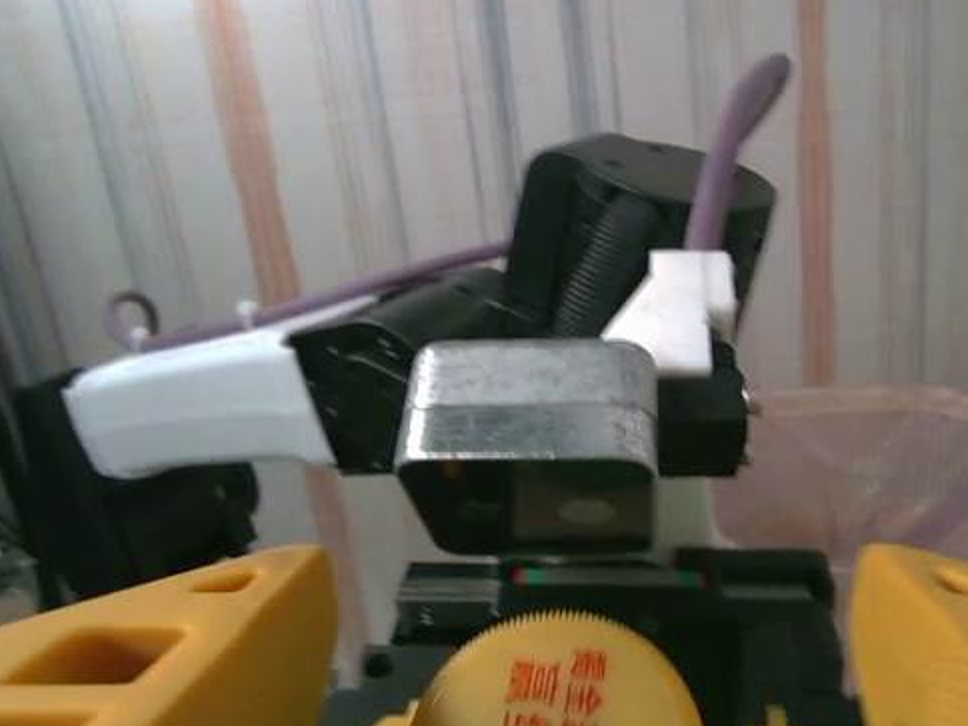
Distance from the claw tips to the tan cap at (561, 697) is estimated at 1.3 cm.
